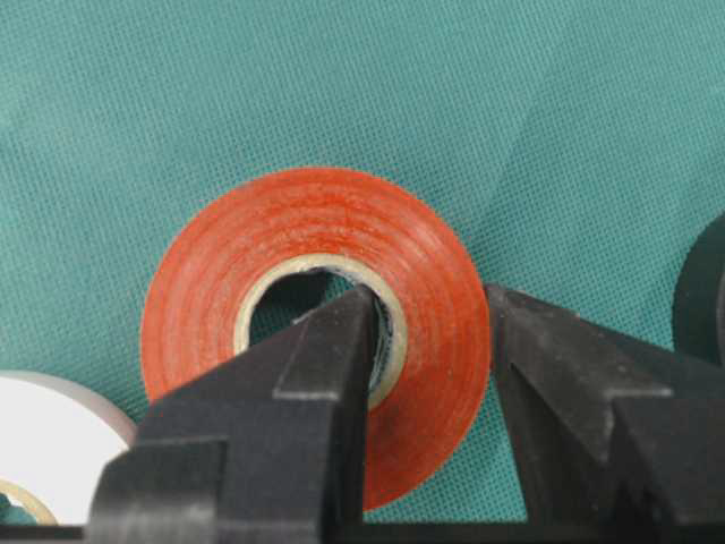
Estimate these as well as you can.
- closer to viewer the spot at (410, 379) vs the spot at (597, 122): The spot at (410, 379)
- the spot at (384, 34) z-depth: 17.9 centimeters
- camera-to-spot at (451, 481) distance: 17.4 centimeters
- distance from camera to the spot at (133, 321): 16.6 centimeters
- estimated depth of the spot at (50, 316): 16.4 centimeters
